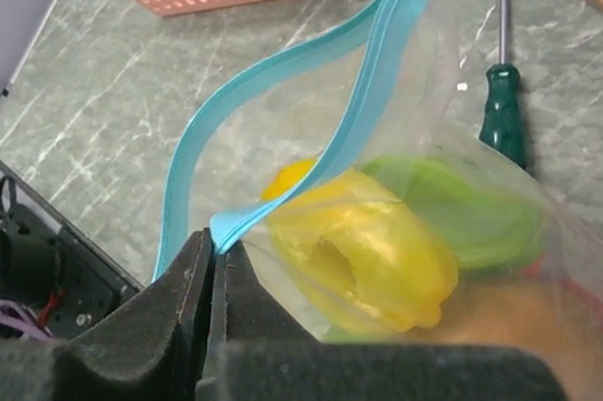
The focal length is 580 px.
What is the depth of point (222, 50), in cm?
53.2
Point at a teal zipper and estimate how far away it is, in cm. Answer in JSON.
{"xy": [272, 68], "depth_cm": 23.1}
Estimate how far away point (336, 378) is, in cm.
3.2
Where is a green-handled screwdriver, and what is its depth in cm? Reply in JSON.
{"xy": [504, 82], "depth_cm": 36.3}
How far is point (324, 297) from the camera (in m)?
0.21
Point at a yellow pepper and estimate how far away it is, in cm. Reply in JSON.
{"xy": [375, 269], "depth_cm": 21.1}
